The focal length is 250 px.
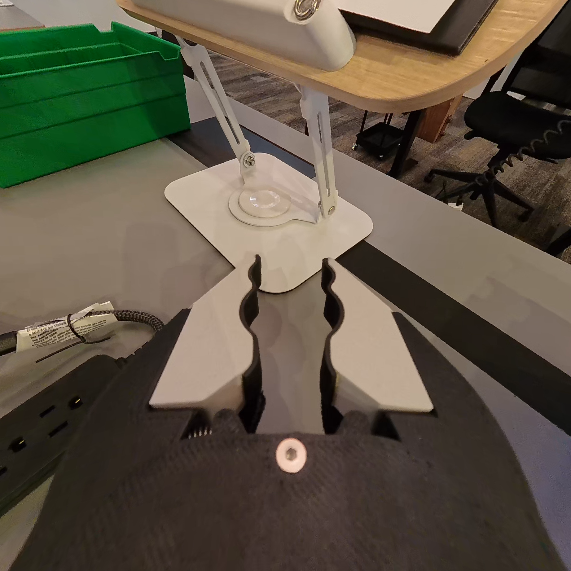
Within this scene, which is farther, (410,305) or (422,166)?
(422,166)

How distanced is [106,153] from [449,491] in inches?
19.04

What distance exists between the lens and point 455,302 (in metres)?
0.230

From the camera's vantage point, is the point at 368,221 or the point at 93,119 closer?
the point at 368,221

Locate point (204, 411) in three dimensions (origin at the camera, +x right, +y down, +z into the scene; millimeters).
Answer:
(-20, 32, 63)

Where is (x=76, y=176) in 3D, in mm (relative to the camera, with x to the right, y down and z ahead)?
(-276, -145, 333)

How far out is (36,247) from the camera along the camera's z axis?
0.847 feet

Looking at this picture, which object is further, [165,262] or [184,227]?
[184,227]

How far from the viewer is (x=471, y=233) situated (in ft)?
0.946

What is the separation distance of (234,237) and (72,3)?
540.9cm

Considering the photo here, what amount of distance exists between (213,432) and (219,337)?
30mm

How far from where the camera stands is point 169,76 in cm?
35.2

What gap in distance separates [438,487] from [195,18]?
9.61 inches

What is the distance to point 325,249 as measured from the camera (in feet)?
0.857

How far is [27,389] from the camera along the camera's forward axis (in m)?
0.179

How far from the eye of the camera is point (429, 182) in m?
1.792

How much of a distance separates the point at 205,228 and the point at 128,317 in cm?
12.1

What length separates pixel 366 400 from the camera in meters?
0.064

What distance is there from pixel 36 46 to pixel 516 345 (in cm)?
72.5

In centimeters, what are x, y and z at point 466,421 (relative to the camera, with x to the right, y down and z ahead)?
(4.3, 3.2, 5.9)

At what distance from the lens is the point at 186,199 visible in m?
0.305

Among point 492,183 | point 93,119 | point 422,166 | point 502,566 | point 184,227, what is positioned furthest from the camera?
point 422,166

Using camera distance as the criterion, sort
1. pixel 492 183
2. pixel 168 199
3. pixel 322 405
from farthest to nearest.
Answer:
1. pixel 492 183
2. pixel 168 199
3. pixel 322 405
